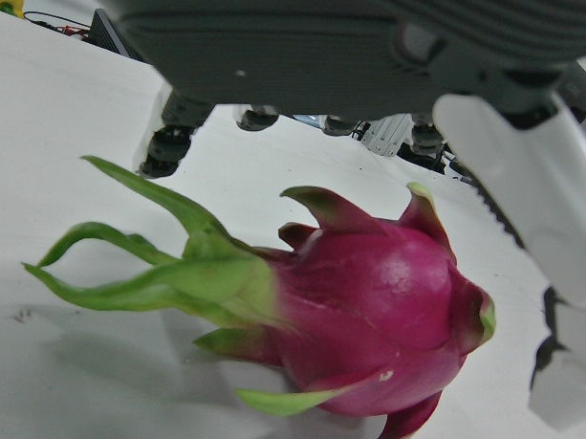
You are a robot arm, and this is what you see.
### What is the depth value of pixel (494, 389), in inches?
13.0 in.

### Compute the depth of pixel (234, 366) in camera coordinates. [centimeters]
Pixel (234, 366) sits about 22.9 cm away.

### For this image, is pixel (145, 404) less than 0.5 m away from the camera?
yes

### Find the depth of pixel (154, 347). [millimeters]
215 mm, roughly.

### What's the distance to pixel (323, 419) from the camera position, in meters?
It's 0.228 m away.

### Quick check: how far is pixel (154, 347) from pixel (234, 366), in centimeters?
I get 4.2 cm.

